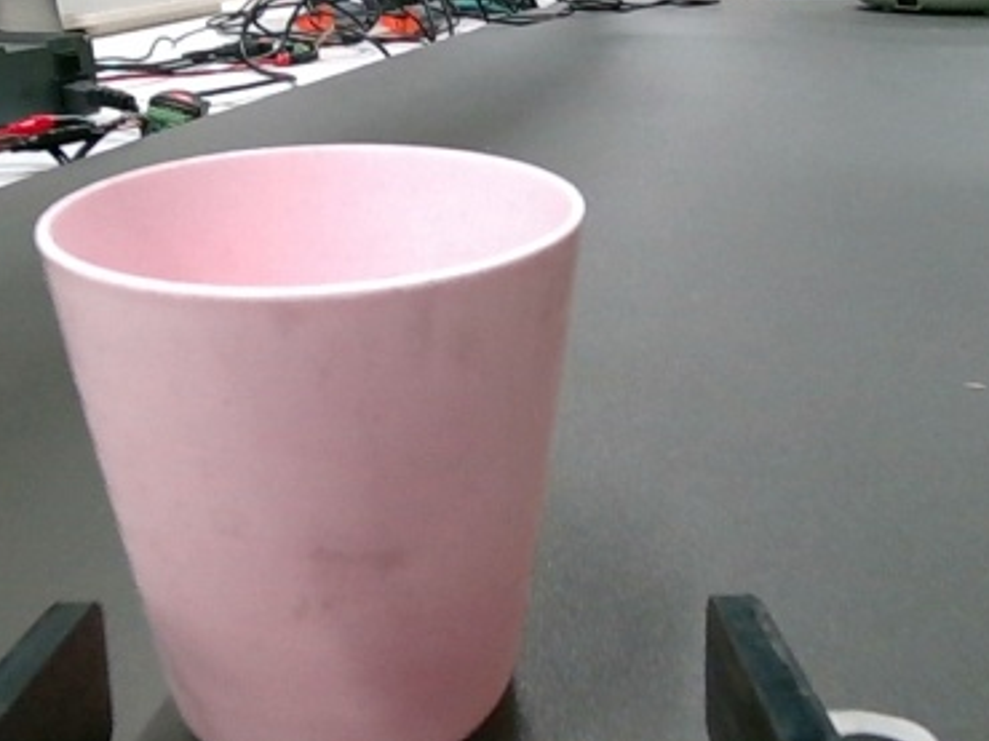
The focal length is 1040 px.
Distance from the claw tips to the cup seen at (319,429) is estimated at 6 cm.
